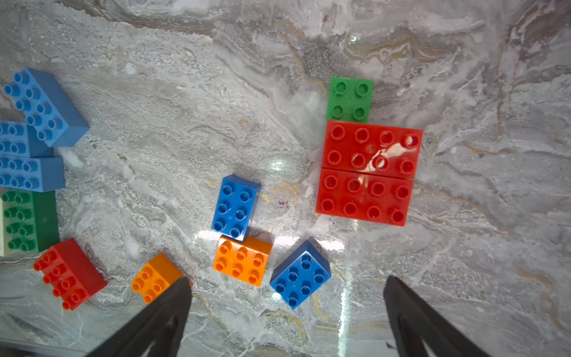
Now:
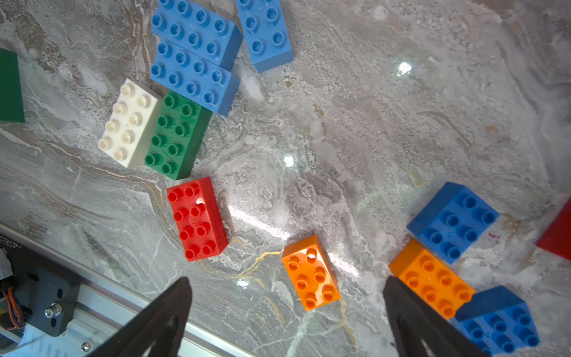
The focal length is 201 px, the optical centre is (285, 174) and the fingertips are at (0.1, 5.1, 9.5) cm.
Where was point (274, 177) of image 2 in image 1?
[115, 219]
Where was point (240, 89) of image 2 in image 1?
[65, 163]
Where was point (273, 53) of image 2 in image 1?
[59, 133]
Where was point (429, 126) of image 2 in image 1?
[200, 137]
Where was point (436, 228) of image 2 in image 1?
[216, 218]
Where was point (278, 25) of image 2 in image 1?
[52, 112]
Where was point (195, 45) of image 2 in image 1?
[5, 150]
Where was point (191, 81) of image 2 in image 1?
[14, 176]
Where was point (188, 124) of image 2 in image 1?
[27, 208]
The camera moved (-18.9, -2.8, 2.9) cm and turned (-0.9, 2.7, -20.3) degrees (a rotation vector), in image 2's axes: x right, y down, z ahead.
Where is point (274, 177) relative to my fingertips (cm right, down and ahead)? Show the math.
In image 1: (115, 219)
Lens distortion: small
Corrected for the turn = (115, 219) rotated by (0.9, -2.7, 20.3) degrees = (94, 152)
Disparity in x = 94 - 274 = -180 px
Pixels from centre = 94 - 285 = -191 px
Depth = (focal length * move right - pixels from centre * move ahead) / disparity = (201 * (-18.9) - (-191) * 2.9) / (-180) = (-3798.9 - (-553.9)) / (-180) = -3245 / (-180) = 18.0 cm
Right of the camera = (x - centre x) * depth / focal length = (274 - 285) * 18.0 / 201 = -1.0 cm
Down from the camera = (y - centre y) * depth / focal length = (177 - 174) * 18.0 / 201 = 0.3 cm
From the fingertips = (right, down, depth) - fingertips = (-1.0, 0.3, 18.0) - (0.1, 5.1, 9.5) = (-1.1, -4.8, 8.5) cm
Is that point where the fingertips would close? no
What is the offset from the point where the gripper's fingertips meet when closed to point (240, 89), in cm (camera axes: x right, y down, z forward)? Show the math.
In image 1: (65, 163)
Lens distortion: small
Corrected for the turn = (65, 163) rotated by (0.9, -2.7, 20.3) degrees = (62, 77)
Disparity in x = 62 - 240 = -178 px
Pixels from centre = 62 - 285 = -223 px
Depth = (focal length * move right - pixels from centre * move ahead) / disparity = (201 * (-18.9) - (-223) * 2.9) / (-178) = (-3798.9 - (-646.7)) / (-178) = -3152.2 / (-178) = 17.7 cm
Right of the camera ~ -4.0 cm
Down from the camera ~ -7.0 cm
From the fingertips = (right, down, depth) - fingertips = (-4.0, -7.0, 17.7) - (0.1, 5.1, 9.5) = (-4.1, -12.1, 8.2) cm
Is that point where the fingertips would close? no
